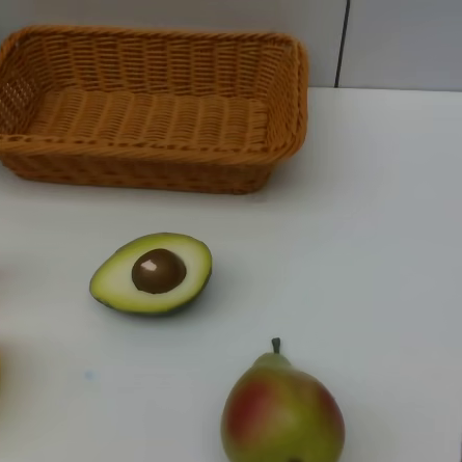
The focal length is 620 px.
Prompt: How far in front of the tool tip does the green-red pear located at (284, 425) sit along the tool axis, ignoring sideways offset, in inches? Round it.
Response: 7 inches more.

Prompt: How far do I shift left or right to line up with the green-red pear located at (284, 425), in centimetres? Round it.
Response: Probably 4 centimetres to the right.

